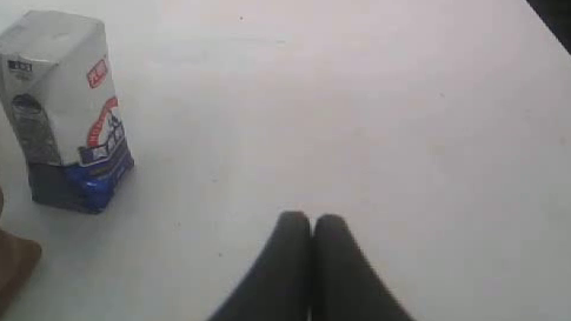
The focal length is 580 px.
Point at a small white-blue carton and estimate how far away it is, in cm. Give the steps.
Pixel: (62, 109)
Opposite edges: (36, 10), (79, 212)
Size in the image = sqrt((79 - 36)^2 + (212 - 10)^2) = 207 px
Physical size ≈ 11.5 cm
Distance from the camera = focal length * physical size / size in the image = 580 * 11.5 / 207 = 32.2 cm
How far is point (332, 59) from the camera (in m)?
0.480
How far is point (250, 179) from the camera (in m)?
0.363
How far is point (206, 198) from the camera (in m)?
0.349
